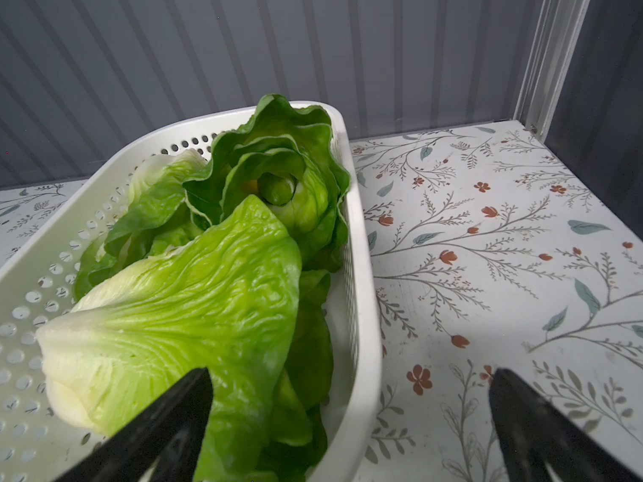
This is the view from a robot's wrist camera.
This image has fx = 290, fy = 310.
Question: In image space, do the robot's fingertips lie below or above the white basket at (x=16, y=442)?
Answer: Above

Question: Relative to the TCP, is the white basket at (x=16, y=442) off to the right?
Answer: No

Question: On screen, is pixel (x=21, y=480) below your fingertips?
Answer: Yes

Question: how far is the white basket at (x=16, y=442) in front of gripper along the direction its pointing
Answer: 3.3 cm

